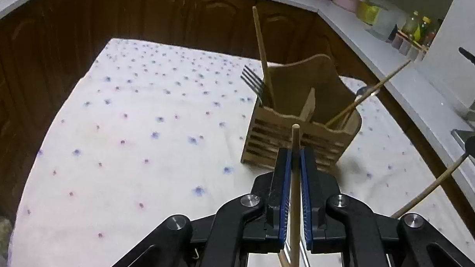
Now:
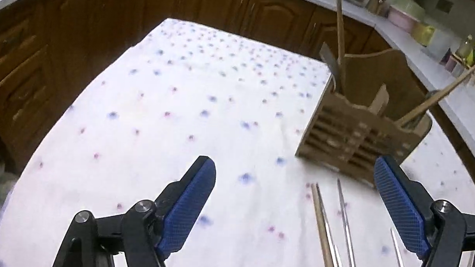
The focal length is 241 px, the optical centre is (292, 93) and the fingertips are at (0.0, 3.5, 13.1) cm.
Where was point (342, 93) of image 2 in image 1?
[271, 105]
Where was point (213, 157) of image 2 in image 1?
[168, 176]
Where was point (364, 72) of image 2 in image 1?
[292, 80]
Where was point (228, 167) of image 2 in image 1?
[182, 183]
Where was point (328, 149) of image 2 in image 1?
[268, 154]
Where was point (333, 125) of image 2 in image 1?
[267, 134]
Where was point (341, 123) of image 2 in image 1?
[275, 132]
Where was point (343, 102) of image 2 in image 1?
[272, 114]
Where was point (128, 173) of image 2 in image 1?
[100, 204]
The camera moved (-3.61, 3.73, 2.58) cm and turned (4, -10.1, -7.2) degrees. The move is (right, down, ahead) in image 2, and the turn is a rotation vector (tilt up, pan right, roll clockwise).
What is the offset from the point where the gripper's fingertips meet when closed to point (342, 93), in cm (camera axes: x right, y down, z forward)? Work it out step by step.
In image 1: (271, 105)
Lens distortion: small
Without the rotation = (271, 105) rotated by (-4, 10.1, 7.2) degrees = (311, 122)
Disparity in x = 311 - 342 = -31 px
Pixels from centre = 311 - 292 = 19 px
Depth = (focal length * move right - pixels from centre * move ahead) / disparity = (241 * (-3.61) - 19 * 2.58) / (-31) = (-870.01 - 49.02) / (-31) = -919.03 / (-31) = 29.6 cm
Right of the camera = (x - centre x) * depth / focal length = (342 - 292) * 29.6 / 241 = 6.1 cm
Down from the camera = (y - centre y) * depth / focal length = (93 - 93) * 29.6 / 241 = 0.0 cm
Offset = (right, down, depth) - fingertips = (6.1, 0.0, 29.6) - (0.0, 3.5, 13.1) = (6.1, -3.5, 16.5) cm
Would closing now pinch that exact spot? no
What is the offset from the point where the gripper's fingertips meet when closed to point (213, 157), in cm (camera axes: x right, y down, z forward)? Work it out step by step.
In image 1: (168, 176)
Lens distortion: too large to triangulate
Depth by eye: about 28.2 cm
Right of the camera: about -9.8 cm
Down from the camera: about 7.9 cm
Offset = (right, down, depth) - fingertips = (-9.8, 7.9, 28.2) - (0.0, 3.5, 13.1) = (-9.8, 4.4, 15.1) cm
Would closing now pinch that exact spot? no
